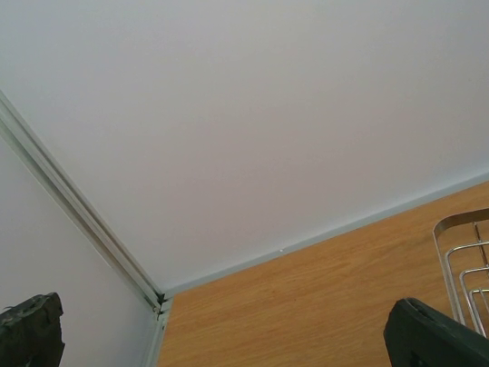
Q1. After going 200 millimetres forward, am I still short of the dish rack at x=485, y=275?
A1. yep

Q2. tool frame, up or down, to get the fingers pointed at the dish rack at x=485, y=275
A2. down

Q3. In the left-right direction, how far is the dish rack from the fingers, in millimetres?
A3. 288 millimetres right

